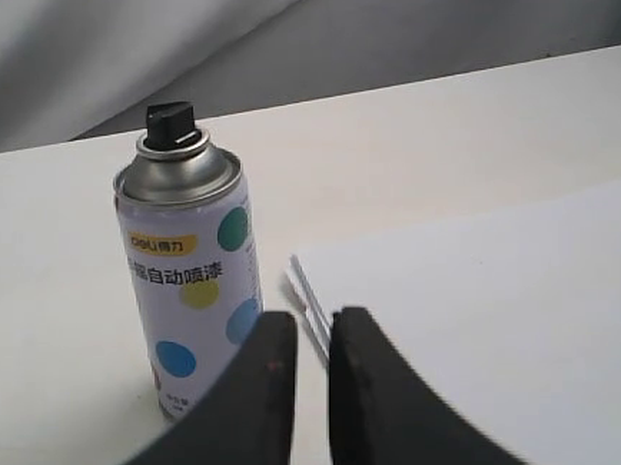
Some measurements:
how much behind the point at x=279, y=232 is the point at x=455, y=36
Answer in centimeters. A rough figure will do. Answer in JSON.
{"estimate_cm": 56}
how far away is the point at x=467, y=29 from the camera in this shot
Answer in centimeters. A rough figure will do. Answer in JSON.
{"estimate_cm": 107}
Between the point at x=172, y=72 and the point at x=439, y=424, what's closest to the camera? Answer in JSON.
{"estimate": "point at x=439, y=424"}
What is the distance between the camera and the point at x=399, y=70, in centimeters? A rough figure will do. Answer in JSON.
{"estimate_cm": 107}
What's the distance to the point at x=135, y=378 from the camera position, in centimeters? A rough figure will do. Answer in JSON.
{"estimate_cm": 40}
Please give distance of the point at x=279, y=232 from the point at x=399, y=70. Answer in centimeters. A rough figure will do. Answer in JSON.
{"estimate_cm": 63}
